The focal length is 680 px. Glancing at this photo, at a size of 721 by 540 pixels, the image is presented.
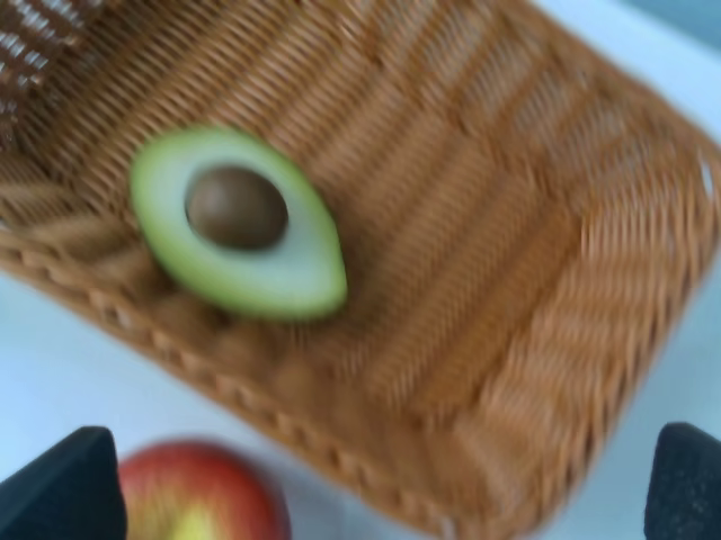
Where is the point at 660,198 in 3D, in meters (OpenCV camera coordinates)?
(0.120, -0.031, 0.272)

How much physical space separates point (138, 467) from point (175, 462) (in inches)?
0.48

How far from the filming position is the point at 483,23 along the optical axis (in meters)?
0.262

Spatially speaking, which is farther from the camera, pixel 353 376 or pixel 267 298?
pixel 353 376

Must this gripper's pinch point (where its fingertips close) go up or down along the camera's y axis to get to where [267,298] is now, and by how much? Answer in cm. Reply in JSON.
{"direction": "up", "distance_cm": 2.2}

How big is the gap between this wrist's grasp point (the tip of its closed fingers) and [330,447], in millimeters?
114

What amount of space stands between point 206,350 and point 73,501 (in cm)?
13.4

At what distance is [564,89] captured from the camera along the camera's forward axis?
0.268 metres

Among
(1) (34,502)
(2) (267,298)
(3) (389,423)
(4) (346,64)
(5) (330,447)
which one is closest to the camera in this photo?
(1) (34,502)

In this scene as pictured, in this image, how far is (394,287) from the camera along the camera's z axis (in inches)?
11.63

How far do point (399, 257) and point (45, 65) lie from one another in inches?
6.58

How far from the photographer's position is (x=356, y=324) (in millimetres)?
292

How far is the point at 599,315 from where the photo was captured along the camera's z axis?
10.55 inches

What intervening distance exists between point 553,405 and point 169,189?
0.531 ft

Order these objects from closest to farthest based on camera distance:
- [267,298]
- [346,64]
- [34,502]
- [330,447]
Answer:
[34,502], [330,447], [267,298], [346,64]

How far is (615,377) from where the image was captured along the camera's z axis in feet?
0.793

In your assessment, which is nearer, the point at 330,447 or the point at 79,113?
the point at 330,447

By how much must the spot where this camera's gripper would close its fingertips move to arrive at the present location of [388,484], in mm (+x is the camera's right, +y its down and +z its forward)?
(5, 40, 110)

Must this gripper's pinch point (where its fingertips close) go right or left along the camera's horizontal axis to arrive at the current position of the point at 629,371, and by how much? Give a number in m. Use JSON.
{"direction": "right", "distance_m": 0.090}

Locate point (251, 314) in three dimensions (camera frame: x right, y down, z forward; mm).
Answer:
(-44, 16, 282)

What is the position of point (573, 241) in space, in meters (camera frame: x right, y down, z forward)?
(0.097, -0.016, 0.308)

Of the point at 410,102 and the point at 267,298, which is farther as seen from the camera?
the point at 410,102

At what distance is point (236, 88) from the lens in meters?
0.294

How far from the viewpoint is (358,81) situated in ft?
0.994

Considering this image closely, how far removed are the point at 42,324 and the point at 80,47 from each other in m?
0.117

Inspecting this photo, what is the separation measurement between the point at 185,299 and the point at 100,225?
0.158 feet

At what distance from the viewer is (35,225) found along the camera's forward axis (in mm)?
242
